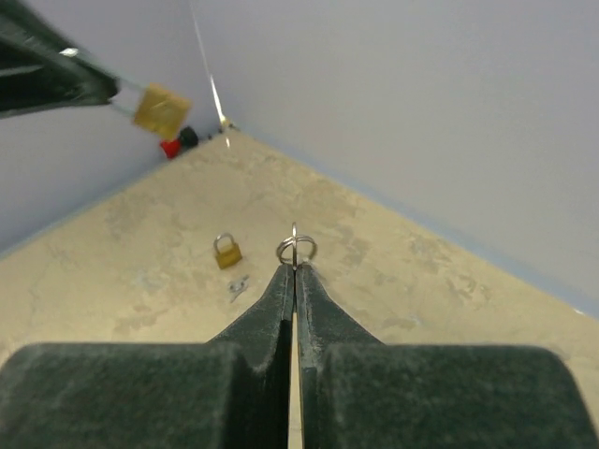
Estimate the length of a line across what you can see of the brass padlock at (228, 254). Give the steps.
Real size ≈ 5.0 cm
Endpoints: (221, 234), (232, 266)
Size in the image = √((232 − 221)² + (266 − 234)²) = 34 px
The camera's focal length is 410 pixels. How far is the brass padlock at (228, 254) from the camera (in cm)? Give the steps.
Depth = focal length × real size / size in the image = 410 × 5.0 / 34 = 60.3 cm
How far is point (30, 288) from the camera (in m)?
0.61
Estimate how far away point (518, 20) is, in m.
0.37
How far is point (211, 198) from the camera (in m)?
0.71
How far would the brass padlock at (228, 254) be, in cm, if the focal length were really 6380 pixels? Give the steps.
Depth = focal length × real size / size in the image = 6380 × 5.0 / 34 = 938.2 cm
